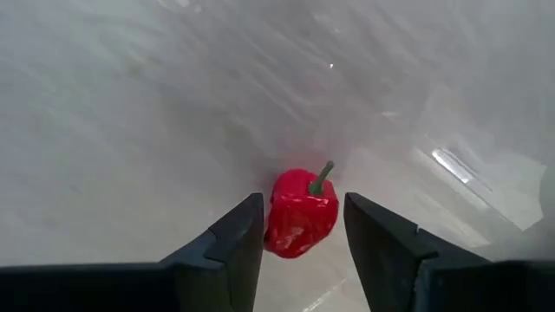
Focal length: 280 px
camera range to the small red pepper:
94 millimeters
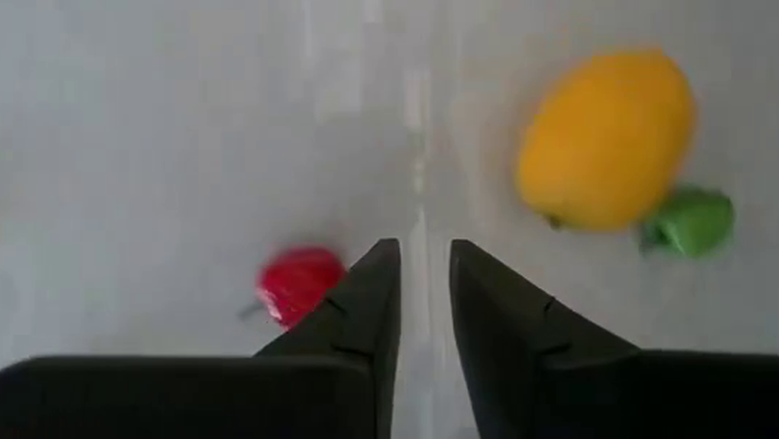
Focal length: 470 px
camera range to the red berry:
189 millimeters
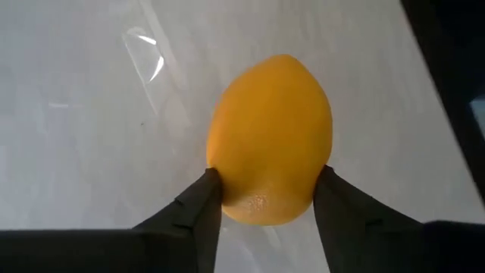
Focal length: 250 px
camera range to the yellow lemon:
95 millimeters
